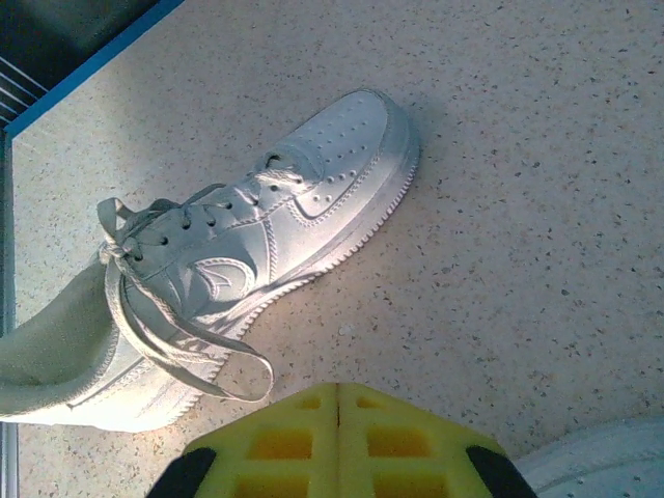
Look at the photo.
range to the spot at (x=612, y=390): 190 mm
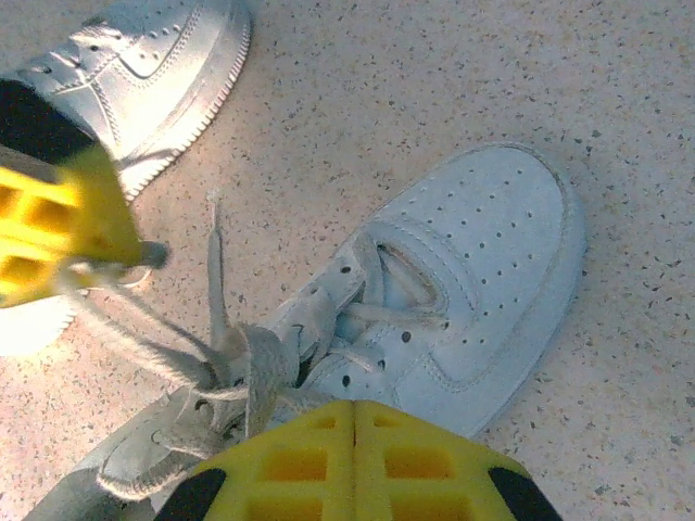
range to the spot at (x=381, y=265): 151 mm
